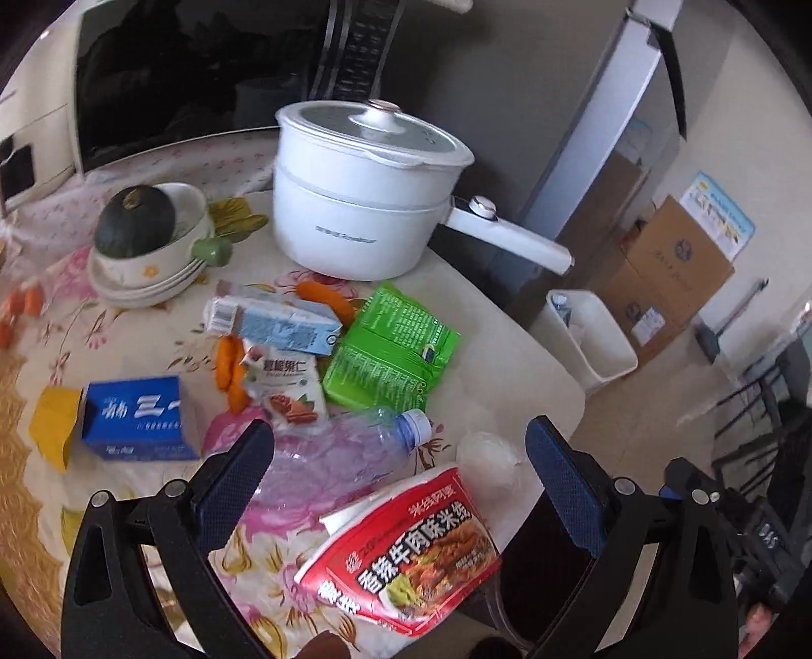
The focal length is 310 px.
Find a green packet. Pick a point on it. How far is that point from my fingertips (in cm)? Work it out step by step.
Where the fingertips would meet: at (399, 416), depth ≈ 13.1 cm
Green packet: at (396, 351), depth ≈ 31.1 cm
Ahead = object depth - fingertip depth = 31.1 - 13.1 = 18.0 cm
Right of the fingertips ≈ -0.4 cm
Down from the fingertips ≈ -1.9 cm
Total distance = sqrt(ahead^2 + right^2 + down^2) = sqrt(18.0^2 + (-0.4)^2 + (-1.9)^2) = 18.1 cm
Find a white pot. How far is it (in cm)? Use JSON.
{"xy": [365, 179], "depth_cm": 26.9}
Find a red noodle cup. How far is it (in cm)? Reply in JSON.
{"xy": [412, 554], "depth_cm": 15.4}
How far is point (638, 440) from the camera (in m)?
0.776
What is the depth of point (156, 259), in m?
0.233
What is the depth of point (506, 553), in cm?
25.1
